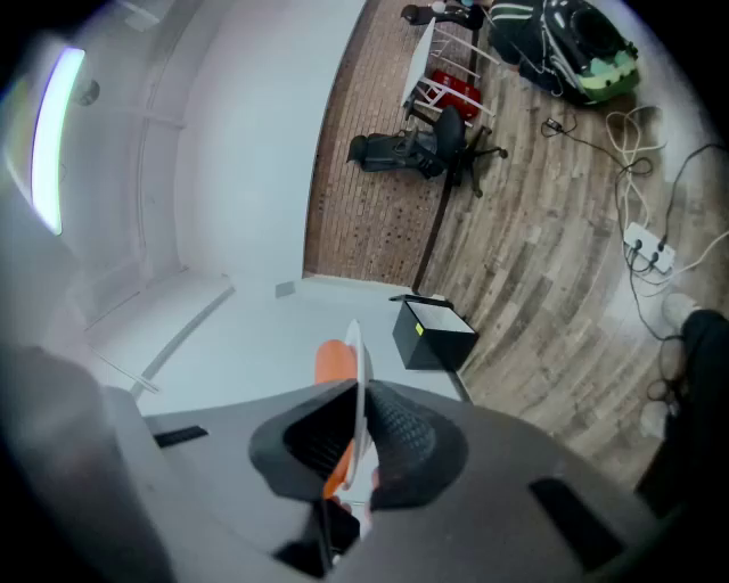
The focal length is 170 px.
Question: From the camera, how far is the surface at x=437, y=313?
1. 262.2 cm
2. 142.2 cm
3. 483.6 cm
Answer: 2

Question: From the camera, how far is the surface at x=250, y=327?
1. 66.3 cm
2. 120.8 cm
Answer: 2

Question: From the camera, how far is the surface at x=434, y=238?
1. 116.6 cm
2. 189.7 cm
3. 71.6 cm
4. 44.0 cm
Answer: 2

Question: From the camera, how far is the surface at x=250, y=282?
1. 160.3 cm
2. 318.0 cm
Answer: 1

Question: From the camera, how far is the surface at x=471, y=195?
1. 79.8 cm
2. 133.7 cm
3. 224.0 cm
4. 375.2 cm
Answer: 2

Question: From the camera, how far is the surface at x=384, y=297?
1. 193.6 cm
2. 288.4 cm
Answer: 1

